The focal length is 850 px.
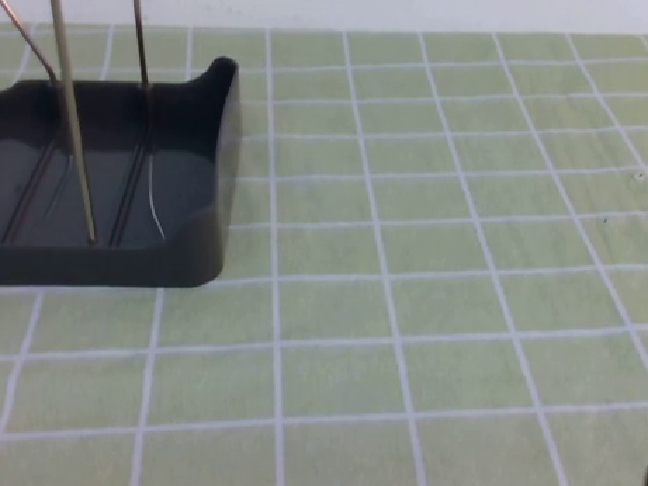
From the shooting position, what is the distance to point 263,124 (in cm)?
49.3

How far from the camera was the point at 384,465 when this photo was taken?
0.308 m

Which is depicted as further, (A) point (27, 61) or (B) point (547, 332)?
(A) point (27, 61)

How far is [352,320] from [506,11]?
30.7cm

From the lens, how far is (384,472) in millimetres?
306

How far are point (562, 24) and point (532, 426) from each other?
0.354 meters

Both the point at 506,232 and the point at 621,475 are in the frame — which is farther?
the point at 506,232

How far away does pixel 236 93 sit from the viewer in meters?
0.475

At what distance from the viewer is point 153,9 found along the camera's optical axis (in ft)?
1.894

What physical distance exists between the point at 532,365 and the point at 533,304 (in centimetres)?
3.9

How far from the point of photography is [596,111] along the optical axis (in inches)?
20.50

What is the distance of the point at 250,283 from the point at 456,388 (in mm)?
106

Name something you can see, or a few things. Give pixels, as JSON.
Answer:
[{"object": "rack", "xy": [186, 219]}]

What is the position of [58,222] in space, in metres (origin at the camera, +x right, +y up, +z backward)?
(-0.127, 0.009, -0.420)

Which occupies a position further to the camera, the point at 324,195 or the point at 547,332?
the point at 324,195

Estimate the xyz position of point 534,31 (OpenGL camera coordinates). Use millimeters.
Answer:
(146, 146, -594)

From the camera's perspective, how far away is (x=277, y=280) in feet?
1.268

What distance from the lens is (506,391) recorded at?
33.9cm
